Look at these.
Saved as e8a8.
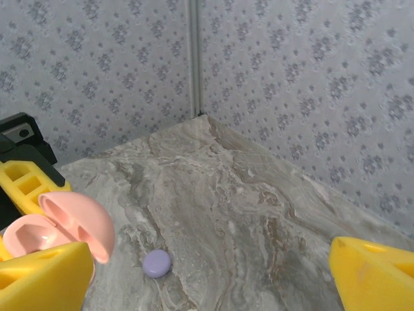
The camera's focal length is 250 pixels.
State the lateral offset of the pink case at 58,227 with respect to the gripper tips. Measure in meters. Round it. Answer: Left by 0.08 meters
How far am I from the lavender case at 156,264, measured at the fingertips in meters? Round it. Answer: 0.38 meters
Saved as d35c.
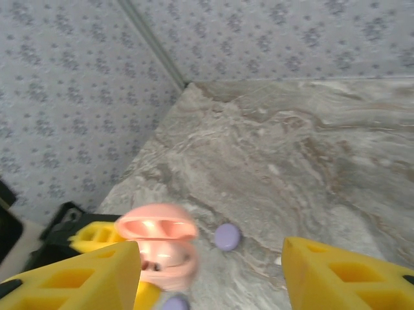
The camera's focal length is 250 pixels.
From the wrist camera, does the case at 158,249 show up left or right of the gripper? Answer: Left
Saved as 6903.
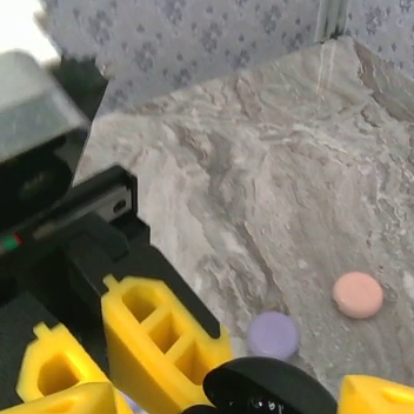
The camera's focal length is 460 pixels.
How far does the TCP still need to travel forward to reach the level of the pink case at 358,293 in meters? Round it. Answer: 0.31 meters
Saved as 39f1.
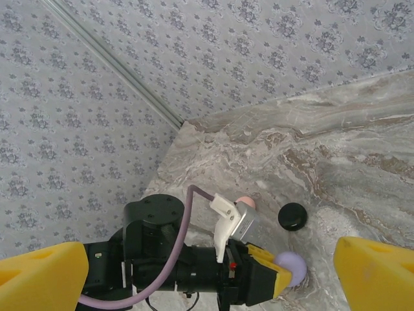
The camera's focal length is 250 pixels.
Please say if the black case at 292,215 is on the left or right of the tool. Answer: Right
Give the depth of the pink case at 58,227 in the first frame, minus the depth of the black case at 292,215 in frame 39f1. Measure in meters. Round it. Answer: -0.29 meters
